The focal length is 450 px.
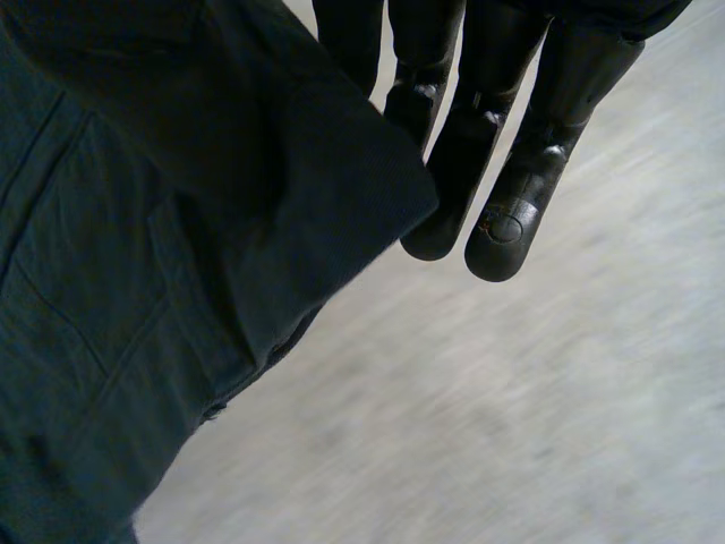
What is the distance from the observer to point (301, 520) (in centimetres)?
55.7

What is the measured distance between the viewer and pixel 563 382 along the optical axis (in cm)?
55.4

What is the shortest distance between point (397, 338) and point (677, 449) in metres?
0.35

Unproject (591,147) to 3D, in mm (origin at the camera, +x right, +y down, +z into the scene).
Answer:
(324, -167, 615)

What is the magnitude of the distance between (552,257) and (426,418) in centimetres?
26.8

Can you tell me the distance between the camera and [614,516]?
512 millimetres

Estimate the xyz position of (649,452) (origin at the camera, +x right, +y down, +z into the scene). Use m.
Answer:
(0.344, 0.218, 0.522)

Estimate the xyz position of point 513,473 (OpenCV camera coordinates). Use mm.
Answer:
(188, 248, 537)

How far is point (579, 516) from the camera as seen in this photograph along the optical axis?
0.52 m

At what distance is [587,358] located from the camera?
556 millimetres

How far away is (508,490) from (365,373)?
0.726 feet

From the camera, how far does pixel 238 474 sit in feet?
1.91

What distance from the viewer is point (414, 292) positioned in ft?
1.99

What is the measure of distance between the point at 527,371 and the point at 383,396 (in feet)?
0.61

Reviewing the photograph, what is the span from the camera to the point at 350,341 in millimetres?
602

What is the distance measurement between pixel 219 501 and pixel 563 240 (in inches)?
22.37

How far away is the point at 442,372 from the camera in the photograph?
0.58 meters

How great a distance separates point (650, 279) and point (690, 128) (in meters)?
0.22
